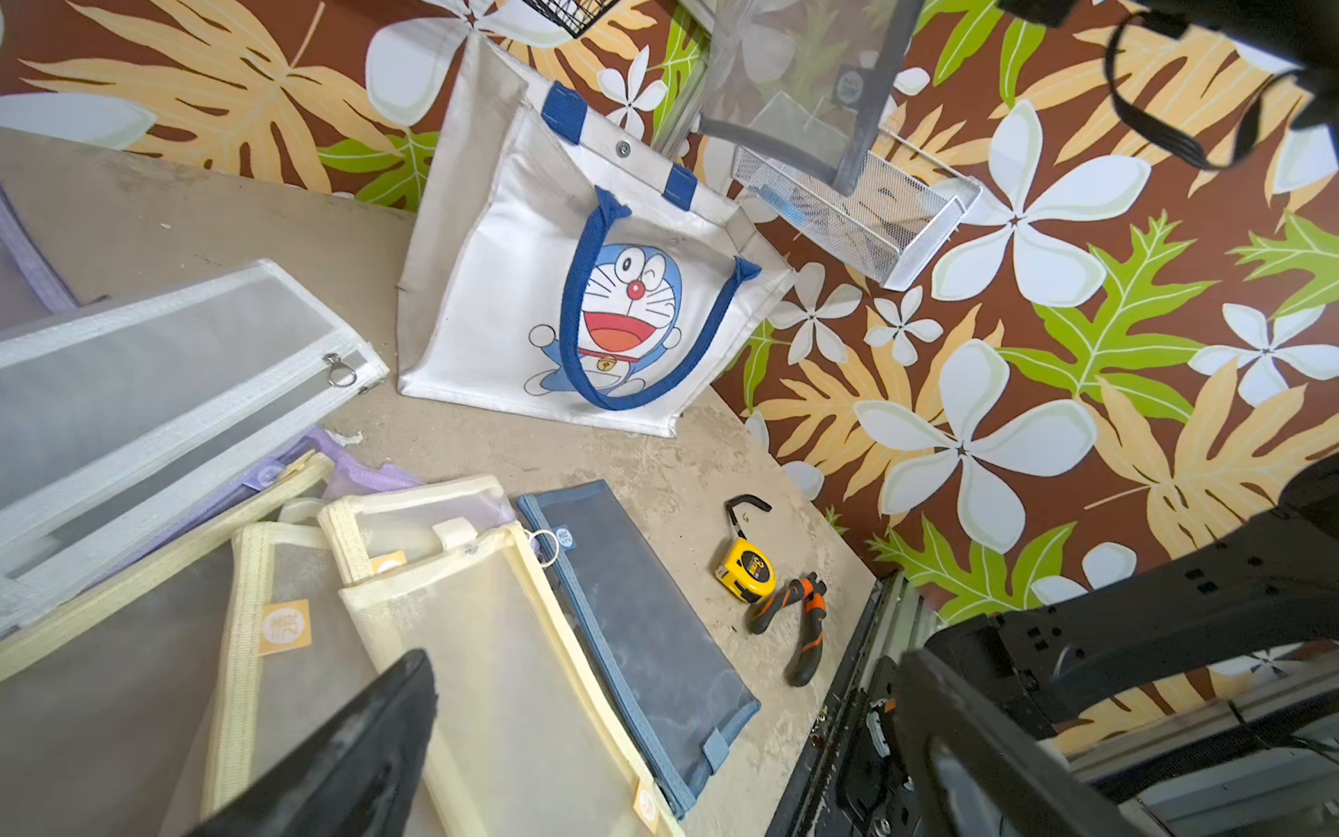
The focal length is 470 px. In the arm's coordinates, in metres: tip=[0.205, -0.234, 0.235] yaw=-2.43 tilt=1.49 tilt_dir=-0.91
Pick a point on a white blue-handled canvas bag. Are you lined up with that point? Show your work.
White blue-handled canvas bag: at (507, 289)
Going straight down, the gripper lands: below the image
Offset right in the image ≈ -0.090 m
Offset up in the image ≈ 0.300 m
Image right, in the arm's axes = (cos(yaw), sin(yaw)) = (cos(-2.43), sin(-2.43)) = (-0.757, -0.653)
Image up, in the arm's axes = (-sin(yaw), cos(yaw)) = (0.653, -0.757)
Move = offset right × image right + offset up × image up = -0.090 × (-0.757, -0.653) + 0.300 × (0.653, -0.757) = (0.264, -0.168) m
Goal = tip + move = (0.205, -0.234) + (0.264, -0.168) = (0.469, -0.402) m
Length of the move = √(0.264² + (-0.168)²) = 0.313 m
Lined up (within 0.02 m)? 0.313 ≥ 0.02, so no
